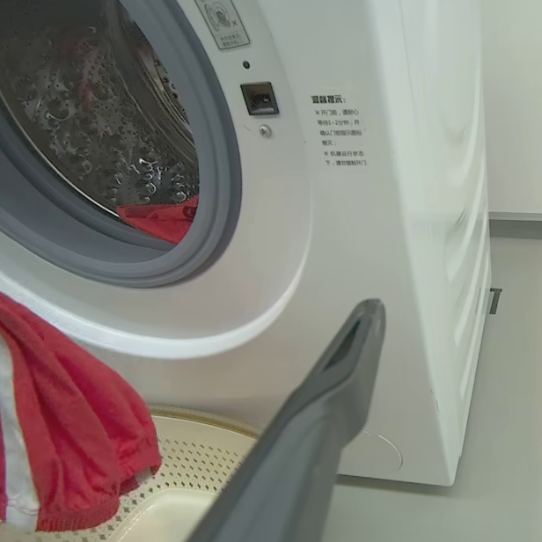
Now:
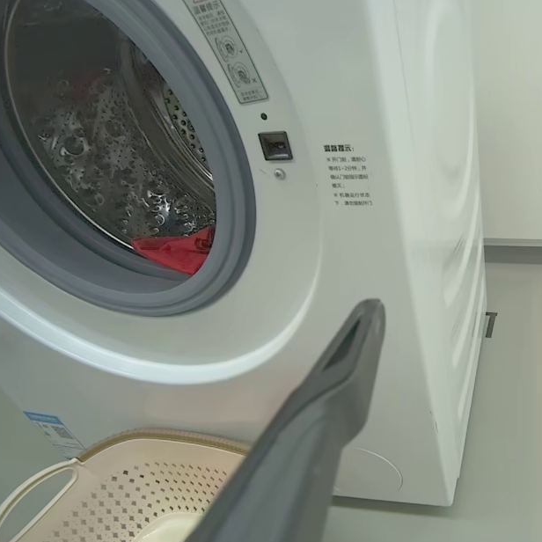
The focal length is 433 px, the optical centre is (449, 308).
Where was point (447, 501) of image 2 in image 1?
[448, 480]
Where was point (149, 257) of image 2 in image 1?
[136, 226]
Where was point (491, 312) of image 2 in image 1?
[495, 288]
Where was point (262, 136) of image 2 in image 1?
[245, 88]
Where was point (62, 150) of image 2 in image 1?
[46, 114]
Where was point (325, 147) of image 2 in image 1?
[314, 98]
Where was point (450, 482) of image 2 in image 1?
[451, 462]
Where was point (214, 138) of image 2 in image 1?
[193, 91]
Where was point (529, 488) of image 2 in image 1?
[532, 469]
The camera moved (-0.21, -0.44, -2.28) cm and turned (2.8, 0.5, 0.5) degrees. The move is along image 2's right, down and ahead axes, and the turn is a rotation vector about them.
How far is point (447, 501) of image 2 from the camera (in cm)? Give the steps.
Match in image 1: (448, 480)
Lens distortion: small
Corrected for the turn = (448, 480) rotated by (-2.8, -0.5, -0.5) degrees = (446, 505)
Parallax in y = 505 - 501 = 4 px, too small to triangulate
Depth by eye: about 48.3 cm
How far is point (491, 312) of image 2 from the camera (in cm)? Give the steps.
Match in image 1: (495, 288)
Lens distortion: small
Corrected for the turn = (495, 288) rotated by (-2.8, -0.5, -0.5) degrees = (491, 309)
Parallax in y = 309 - 312 = -3 px, too small to triangulate
Depth by eye: about 84.2 cm
